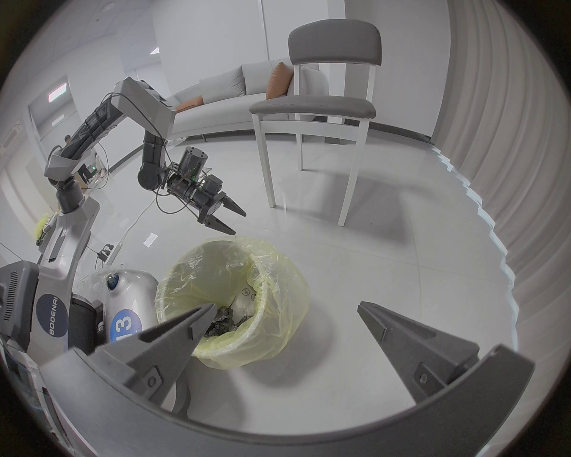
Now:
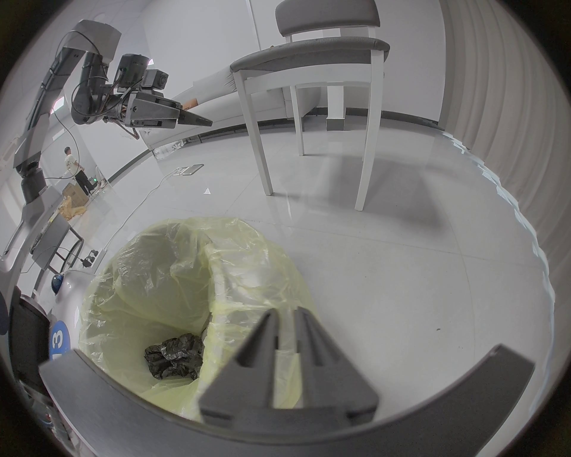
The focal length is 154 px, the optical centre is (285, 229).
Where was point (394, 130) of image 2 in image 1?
[387, 145]
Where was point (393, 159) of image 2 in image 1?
[378, 178]
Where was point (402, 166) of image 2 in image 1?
[385, 185]
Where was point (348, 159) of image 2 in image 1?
[339, 177]
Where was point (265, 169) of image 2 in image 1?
[270, 187]
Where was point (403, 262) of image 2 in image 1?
[368, 267]
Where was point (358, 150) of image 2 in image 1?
[349, 167]
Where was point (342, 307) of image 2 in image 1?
[321, 294]
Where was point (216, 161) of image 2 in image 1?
[223, 166]
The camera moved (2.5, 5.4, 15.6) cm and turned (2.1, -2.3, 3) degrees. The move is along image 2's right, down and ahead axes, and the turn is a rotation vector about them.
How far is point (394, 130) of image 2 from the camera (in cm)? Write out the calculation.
Same point in image 1: (387, 145)
Lens distortion: too large to triangulate
Depth by eye ≈ 99.4 cm
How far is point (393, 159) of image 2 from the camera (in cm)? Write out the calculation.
Same point in image 1: (378, 178)
Lens distortion: too large to triangulate
Depth by eye ≈ 65.4 cm
